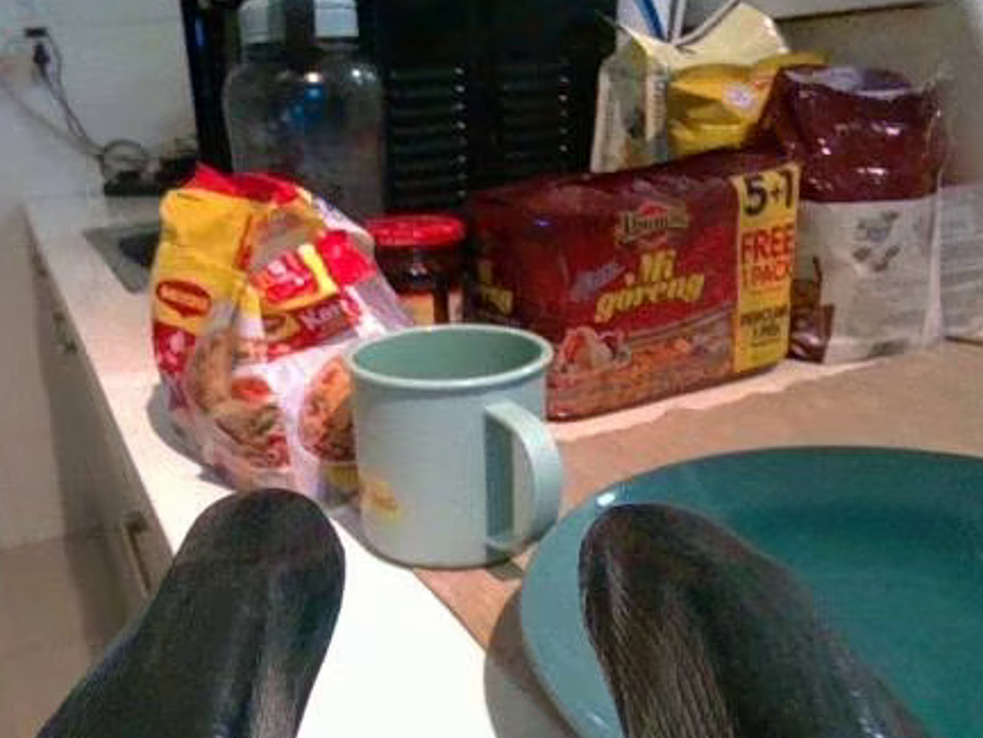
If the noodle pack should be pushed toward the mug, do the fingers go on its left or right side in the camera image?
Right
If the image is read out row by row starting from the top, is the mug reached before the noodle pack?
No
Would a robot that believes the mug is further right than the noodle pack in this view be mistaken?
Yes
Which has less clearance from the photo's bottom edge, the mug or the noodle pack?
The mug
